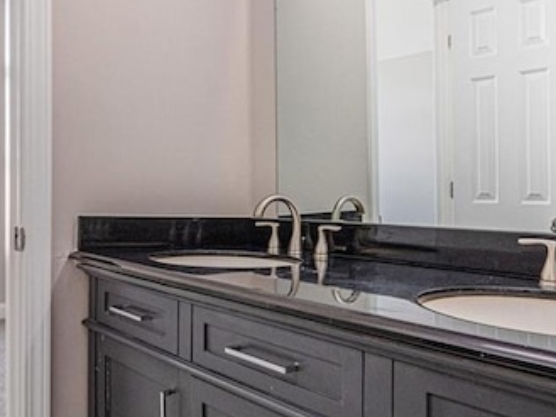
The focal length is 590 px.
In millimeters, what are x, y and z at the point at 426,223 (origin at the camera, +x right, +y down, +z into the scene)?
(403, 42, 1569)

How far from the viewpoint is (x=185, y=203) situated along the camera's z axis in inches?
81.6

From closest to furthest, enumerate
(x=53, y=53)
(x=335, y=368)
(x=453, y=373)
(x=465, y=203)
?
1. (x=453, y=373)
2. (x=335, y=368)
3. (x=465, y=203)
4. (x=53, y=53)

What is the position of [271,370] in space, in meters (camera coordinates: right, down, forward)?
(-0.01, 0.28, 1.05)

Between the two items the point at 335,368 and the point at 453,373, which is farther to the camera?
the point at 335,368

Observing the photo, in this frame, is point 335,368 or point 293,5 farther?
point 293,5

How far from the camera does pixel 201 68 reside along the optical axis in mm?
2100

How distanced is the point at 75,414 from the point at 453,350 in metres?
1.43

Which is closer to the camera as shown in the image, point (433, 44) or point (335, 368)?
point (335, 368)

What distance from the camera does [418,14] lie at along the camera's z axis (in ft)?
5.25

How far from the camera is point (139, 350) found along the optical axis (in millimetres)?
1519

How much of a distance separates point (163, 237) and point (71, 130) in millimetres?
420

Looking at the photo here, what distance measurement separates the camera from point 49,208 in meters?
1.77

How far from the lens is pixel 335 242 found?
1.83m

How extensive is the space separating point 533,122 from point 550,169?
0.12m

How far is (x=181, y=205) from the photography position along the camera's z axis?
6.77ft

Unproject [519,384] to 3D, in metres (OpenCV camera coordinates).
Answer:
(0.27, 0.20, 0.64)

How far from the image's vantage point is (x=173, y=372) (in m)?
1.38

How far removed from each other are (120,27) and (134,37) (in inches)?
1.9

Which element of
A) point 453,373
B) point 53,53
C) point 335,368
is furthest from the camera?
point 53,53

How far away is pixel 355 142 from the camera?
1.85m

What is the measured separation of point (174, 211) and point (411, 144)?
2.76ft

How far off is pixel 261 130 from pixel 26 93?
773 millimetres
